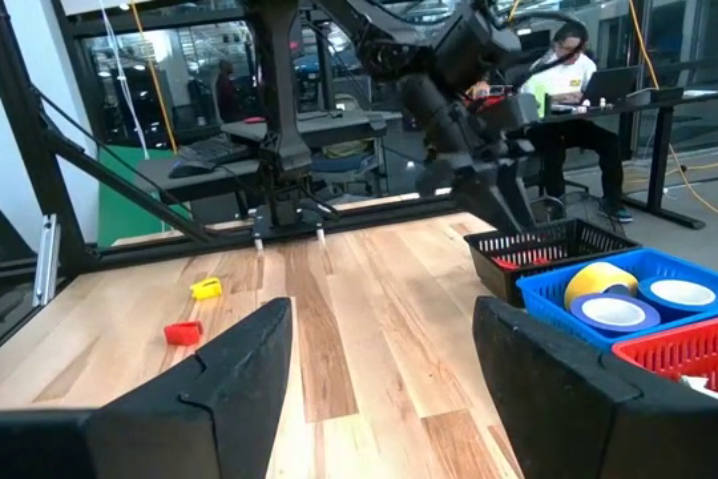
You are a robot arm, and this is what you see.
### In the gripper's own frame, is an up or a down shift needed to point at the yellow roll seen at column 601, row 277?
In the gripper frame, the vertical direction toward the yellow roll seen at column 601, row 277 is down.

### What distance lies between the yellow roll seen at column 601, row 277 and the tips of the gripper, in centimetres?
Around 34.6 centimetres to the yellow roll seen at column 601, row 277.

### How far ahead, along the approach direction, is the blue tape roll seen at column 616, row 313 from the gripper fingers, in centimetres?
The blue tape roll seen at column 616, row 313 is 20.2 centimetres ahead.

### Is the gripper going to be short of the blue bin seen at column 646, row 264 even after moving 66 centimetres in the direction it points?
No

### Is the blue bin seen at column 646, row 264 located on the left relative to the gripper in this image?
No

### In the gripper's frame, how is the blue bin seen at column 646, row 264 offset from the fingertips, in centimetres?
The TCP reaches the blue bin seen at column 646, row 264 after a tool-frame translation of 28.1 centimetres to the right, 11.1 centimetres down and 28.8 centimetres forward.

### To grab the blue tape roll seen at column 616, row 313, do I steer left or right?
It's right for the blue tape roll seen at column 616, row 313.

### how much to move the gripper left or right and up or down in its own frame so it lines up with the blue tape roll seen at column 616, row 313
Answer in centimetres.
To line the gripper up with the blue tape roll seen at column 616, row 313 in its own frame, it should move 20.1 centimetres to the right and 11.6 centimetres down.

